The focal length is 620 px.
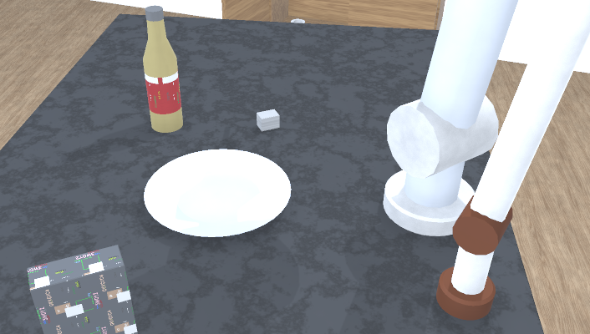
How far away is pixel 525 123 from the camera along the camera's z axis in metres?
0.64

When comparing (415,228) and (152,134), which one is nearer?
(415,228)

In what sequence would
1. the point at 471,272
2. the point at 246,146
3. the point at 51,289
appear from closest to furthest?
the point at 51,289 → the point at 471,272 → the point at 246,146

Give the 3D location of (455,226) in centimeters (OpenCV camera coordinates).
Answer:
(19.3, 7.2, 74.4)

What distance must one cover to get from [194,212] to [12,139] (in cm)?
41.9

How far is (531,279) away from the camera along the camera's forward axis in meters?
2.15

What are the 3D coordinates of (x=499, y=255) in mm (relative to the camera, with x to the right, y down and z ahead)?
(300, 130, 913)

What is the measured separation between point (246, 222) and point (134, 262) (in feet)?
0.57

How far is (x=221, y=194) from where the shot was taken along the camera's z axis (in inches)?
39.88

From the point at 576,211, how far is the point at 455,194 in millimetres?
1750

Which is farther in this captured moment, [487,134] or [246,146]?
[246,146]

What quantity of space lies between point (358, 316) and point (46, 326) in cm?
38.3

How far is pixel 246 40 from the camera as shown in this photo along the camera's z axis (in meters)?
1.54

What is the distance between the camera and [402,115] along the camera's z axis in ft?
2.92

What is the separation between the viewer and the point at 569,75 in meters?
0.61

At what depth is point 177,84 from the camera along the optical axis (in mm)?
1142

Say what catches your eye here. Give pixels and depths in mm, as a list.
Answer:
- bottle [161, 75]: 1108 mm
- block [267, 119]: 1176 mm
- plate [217, 193]: 1017 mm

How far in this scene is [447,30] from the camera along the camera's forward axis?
79.1 centimetres
